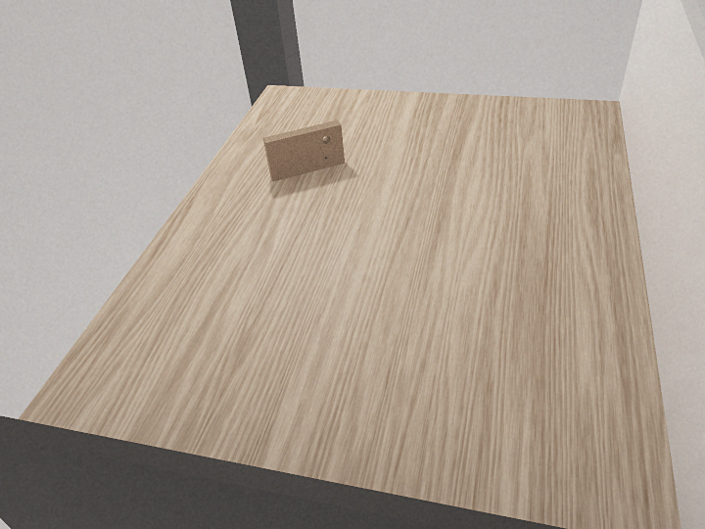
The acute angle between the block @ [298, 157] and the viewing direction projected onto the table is 74°.
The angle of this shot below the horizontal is 42°.
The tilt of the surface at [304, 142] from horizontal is 90°.
